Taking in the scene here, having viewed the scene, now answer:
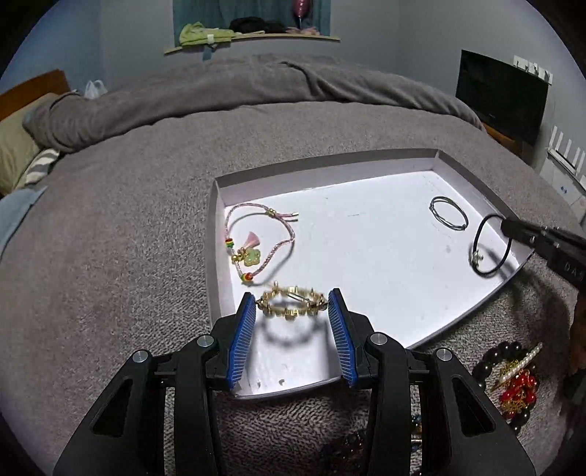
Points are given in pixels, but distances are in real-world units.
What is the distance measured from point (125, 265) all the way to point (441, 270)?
0.927 ft

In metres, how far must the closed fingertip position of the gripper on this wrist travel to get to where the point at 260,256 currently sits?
0.06

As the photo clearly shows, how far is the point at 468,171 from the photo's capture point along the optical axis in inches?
8.25

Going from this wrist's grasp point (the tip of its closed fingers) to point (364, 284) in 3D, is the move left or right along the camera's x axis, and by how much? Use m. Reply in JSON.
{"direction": "right", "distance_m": 0.052}

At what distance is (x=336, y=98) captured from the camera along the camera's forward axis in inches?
21.34

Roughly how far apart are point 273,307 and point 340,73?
0.69m

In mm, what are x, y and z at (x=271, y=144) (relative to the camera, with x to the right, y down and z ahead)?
(-34, -153, 330)

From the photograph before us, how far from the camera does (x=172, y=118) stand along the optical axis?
1.592ft

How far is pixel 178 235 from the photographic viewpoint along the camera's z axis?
7.71 inches

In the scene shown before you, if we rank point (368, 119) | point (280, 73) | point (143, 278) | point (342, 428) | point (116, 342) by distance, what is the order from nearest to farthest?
1. point (342, 428)
2. point (116, 342)
3. point (143, 278)
4. point (368, 119)
5. point (280, 73)

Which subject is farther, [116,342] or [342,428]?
[116,342]

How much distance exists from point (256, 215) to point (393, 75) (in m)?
0.75

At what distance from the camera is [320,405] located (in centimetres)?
10.0

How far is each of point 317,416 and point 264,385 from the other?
0.04 m

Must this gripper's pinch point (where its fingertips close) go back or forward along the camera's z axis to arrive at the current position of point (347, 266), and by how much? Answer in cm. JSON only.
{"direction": "forward", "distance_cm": 3.9}

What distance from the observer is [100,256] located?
17.6 centimetres

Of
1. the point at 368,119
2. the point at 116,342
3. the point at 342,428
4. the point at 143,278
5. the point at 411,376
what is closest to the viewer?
the point at 411,376

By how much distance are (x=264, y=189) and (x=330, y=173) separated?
0.240 feet

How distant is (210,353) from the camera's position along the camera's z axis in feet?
0.23

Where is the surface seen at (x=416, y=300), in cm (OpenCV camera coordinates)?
(9.0, 4.3, 14.3)

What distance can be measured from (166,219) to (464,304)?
0.950 ft

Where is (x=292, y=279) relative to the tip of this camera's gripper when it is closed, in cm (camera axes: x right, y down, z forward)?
(0.0, -0.7, 3.2)

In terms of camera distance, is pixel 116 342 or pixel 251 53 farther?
pixel 251 53

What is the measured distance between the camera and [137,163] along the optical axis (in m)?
0.32

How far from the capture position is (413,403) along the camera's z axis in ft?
0.32

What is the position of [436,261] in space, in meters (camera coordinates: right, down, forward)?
(0.123, 0.017, 0.165)

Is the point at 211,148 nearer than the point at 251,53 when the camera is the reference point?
Yes
